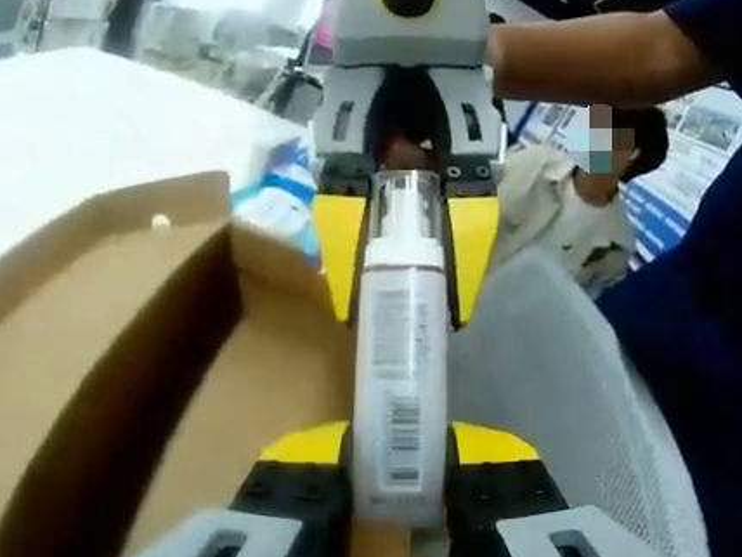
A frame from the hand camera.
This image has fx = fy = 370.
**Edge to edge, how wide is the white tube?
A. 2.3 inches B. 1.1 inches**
B

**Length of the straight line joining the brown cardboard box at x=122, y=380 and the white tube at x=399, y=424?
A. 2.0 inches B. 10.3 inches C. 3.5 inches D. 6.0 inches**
D

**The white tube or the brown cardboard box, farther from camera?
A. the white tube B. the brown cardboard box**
B

